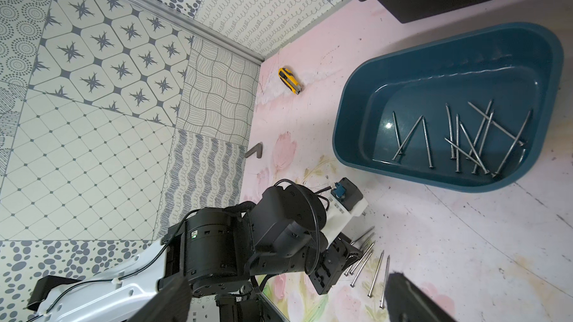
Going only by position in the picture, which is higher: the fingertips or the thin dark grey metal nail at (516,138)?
the thin dark grey metal nail at (516,138)
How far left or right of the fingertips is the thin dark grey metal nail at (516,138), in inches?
right by 9.9 inches
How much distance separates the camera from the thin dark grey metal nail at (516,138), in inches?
about 9.2 inches
